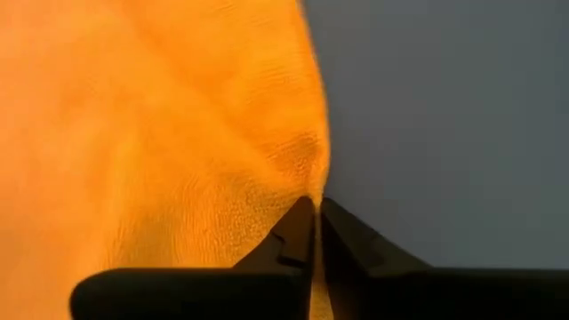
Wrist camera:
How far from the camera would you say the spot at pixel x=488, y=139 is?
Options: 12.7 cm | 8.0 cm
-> 12.7 cm
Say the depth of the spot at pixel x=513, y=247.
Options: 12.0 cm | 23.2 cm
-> 12.0 cm
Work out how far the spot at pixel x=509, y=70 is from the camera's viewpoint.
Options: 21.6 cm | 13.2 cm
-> 13.2 cm
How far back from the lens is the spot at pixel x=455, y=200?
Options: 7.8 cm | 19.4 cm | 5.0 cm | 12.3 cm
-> 12.3 cm
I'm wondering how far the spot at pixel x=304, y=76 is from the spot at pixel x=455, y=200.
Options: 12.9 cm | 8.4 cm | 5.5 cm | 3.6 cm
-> 8.4 cm
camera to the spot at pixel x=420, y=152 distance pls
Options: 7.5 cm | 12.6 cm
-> 12.6 cm
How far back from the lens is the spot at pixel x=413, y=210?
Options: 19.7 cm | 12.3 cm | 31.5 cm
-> 12.3 cm
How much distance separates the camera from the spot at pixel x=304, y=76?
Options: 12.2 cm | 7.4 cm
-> 12.2 cm
